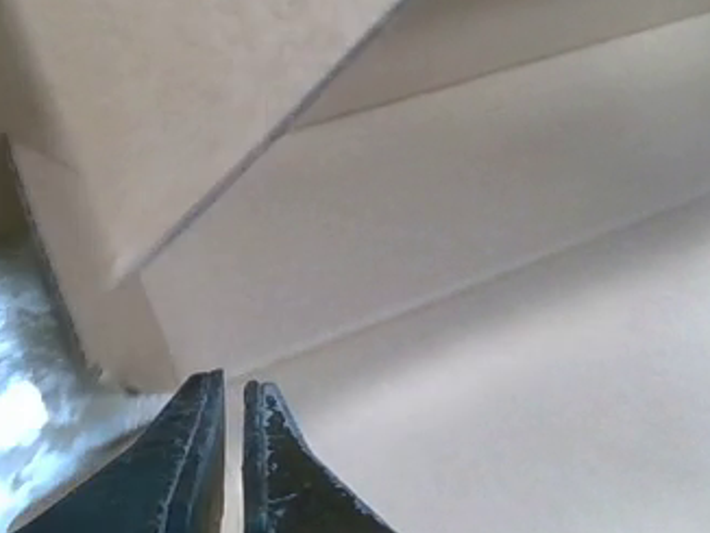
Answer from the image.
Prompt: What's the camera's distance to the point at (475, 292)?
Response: 25.5 centimetres

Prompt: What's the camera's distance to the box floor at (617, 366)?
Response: 26.4 centimetres

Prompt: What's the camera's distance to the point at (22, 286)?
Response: 21.0 centimetres

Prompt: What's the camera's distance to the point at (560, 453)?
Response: 24.9 centimetres

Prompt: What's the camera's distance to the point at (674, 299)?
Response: 27.9 centimetres

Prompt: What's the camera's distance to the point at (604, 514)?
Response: 24.8 centimetres

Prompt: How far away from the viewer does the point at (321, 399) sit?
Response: 22.9 centimetres

